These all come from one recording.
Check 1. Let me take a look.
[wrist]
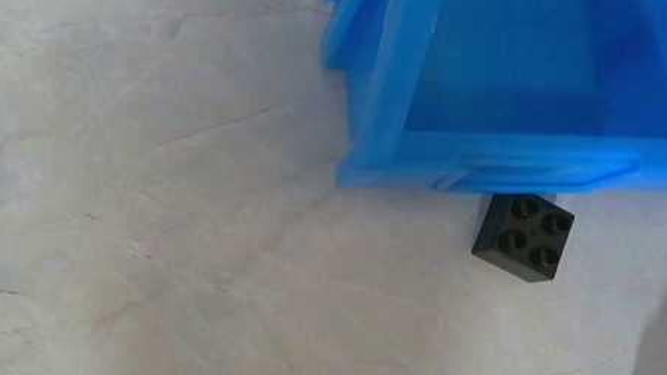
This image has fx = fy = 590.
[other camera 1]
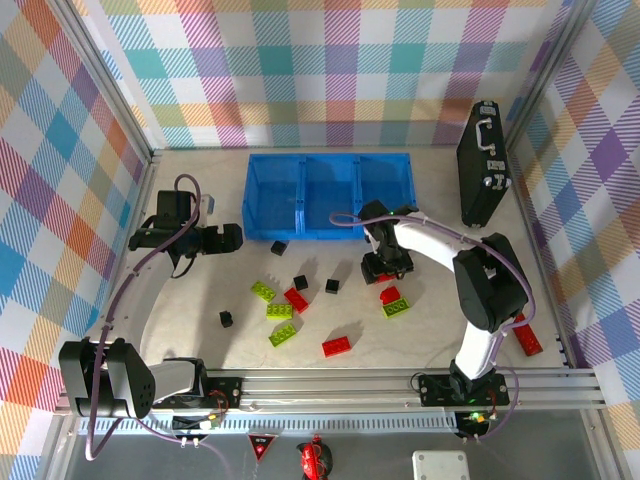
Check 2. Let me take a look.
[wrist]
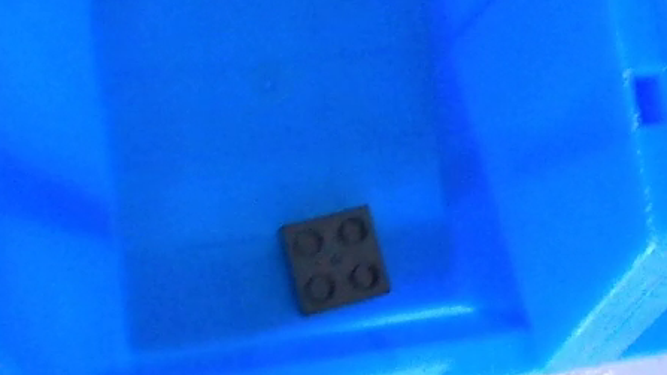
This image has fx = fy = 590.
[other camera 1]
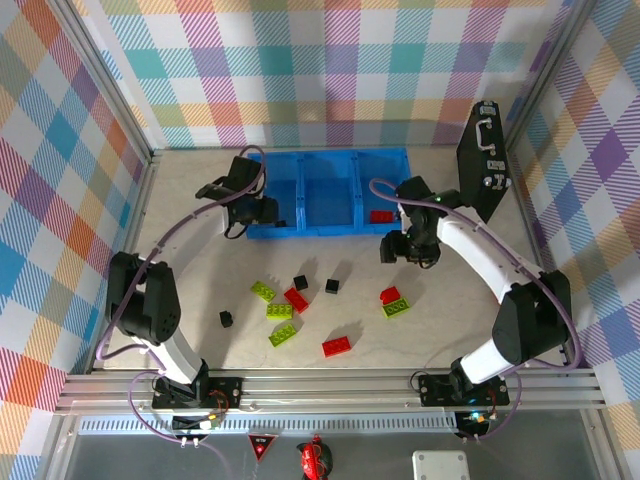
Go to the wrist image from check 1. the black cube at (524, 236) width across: 0.04 m.
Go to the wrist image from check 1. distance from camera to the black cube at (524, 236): 0.25 m.
